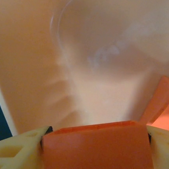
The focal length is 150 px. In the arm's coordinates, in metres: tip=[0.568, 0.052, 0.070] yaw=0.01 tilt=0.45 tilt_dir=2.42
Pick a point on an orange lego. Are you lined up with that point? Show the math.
Orange lego: pixel (97, 147)
Going straight down, the gripper lands at: (96, 132)
Error right in the image ≈ 0.010 m
Error up in the image ≈ 0.009 m, ignoring height (the point only appears below the landing spot because of the viewpoint)
Image right, in the arm's axes = (cos(yaw), sin(yaw)) = (cos(0.01), sin(0.01)) = (1.000, 0.010)
Image up, in the arm's axes = (-sin(yaw), cos(yaw)) = (-0.010, 1.000)
Move = error right × image right + error up × image up = 0.010 × (1.000, 0.010) + 0.009 × (-0.010, 1.000) = (0.010, 0.009) m
New position = tip + move = (0.568, 0.052) + (0.010, 0.009) = (0.578, 0.061) m
Distance to move = √(0.010² + 0.009²) = 0.013 m
Lined up (within 0.02 m)? 0.013 < 0.02, so yes
